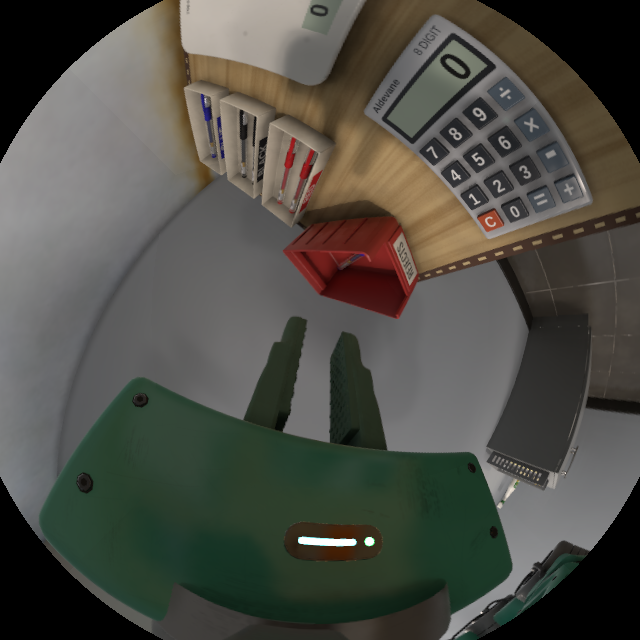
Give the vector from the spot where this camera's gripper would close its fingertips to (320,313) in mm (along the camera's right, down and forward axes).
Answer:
(1, -20, 340)

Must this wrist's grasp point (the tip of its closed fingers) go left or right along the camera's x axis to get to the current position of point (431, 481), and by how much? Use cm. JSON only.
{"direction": "right", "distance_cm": 2.9}

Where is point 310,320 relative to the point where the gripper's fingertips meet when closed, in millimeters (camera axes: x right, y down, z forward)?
(-21, -5, 333)

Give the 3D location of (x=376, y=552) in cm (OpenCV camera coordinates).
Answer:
(1.1, 4.3, 2.2)

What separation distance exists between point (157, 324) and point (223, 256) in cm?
21.7

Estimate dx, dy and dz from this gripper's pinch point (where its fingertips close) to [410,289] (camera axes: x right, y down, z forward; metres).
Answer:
(0.115, -0.045, 0.109)

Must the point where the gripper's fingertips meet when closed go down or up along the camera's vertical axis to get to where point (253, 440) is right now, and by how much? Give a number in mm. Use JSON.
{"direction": "down", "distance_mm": 20}

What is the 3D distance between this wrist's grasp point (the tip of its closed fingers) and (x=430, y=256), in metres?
0.172

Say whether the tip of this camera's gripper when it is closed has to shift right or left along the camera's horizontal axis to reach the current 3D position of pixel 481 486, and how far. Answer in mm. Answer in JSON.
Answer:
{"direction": "right", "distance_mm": 49}

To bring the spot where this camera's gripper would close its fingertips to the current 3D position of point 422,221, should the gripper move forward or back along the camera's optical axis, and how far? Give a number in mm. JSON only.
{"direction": "forward", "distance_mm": 43}

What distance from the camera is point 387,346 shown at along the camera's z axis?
0.531 metres

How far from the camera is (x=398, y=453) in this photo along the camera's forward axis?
4.7 cm

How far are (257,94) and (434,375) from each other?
73.9 centimetres

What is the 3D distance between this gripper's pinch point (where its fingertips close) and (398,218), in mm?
159

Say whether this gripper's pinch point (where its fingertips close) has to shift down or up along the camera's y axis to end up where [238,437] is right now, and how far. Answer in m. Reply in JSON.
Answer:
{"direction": "down", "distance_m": 0.019}

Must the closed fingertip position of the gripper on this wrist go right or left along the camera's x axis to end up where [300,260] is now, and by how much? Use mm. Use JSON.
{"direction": "left", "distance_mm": 31}

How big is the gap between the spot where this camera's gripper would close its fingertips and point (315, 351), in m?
0.340

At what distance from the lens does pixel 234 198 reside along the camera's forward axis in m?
0.440

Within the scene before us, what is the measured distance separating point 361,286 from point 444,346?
17.30 inches

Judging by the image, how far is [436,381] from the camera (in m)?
0.578
